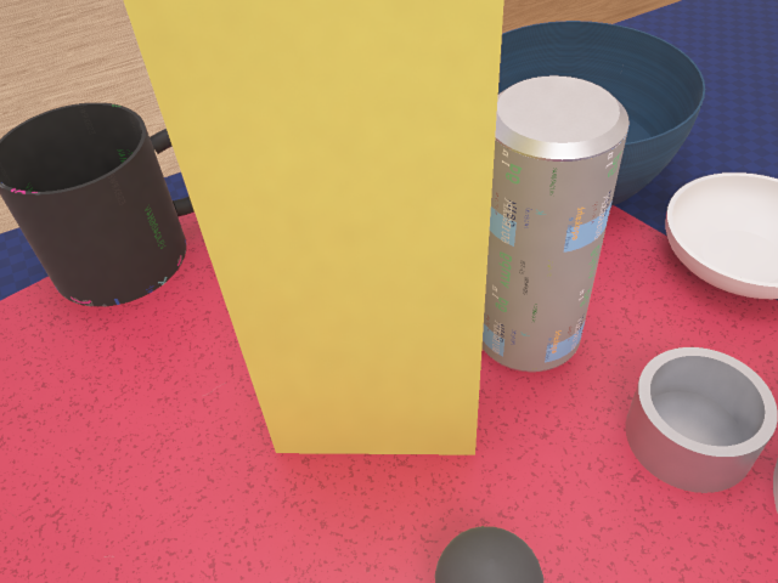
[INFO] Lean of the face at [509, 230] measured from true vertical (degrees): 0
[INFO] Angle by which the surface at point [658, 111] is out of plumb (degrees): 21
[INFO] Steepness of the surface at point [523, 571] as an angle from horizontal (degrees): 35
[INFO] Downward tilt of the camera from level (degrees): 47
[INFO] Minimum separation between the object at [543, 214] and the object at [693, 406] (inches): 1.4
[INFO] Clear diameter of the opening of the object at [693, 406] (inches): 1.8
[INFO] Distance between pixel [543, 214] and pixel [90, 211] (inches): 8.6
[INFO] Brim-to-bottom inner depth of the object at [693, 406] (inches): 1.1
